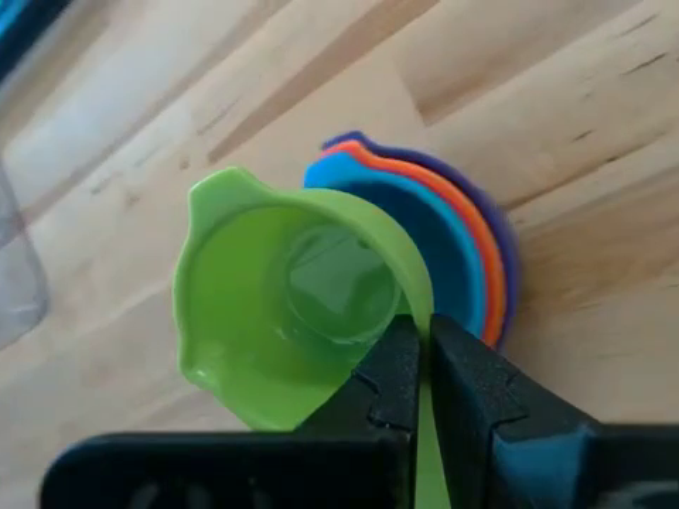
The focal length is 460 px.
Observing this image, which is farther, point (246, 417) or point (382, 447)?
point (246, 417)

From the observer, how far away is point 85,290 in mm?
315

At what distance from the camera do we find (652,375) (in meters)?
0.159

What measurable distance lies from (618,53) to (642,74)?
0.038 feet

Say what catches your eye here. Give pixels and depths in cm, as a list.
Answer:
- green measuring cup (296, 306): 13.9 cm

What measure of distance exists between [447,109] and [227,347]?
128mm

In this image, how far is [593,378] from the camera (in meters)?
0.169

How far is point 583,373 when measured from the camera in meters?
0.171

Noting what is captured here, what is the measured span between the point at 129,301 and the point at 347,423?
269 millimetres

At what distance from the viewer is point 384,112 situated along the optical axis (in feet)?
0.664

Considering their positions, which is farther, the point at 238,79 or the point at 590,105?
the point at 238,79

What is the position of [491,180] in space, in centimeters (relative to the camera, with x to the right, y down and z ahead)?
(6.2, -3.0, 18.2)

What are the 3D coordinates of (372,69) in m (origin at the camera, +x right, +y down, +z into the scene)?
(0.015, -0.082, 0.203)

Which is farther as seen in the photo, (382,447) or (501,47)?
(501,47)

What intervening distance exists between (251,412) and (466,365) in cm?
7.1

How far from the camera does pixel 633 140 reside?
0.156m

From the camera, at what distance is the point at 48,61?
1.025 feet

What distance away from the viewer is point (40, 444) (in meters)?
0.357
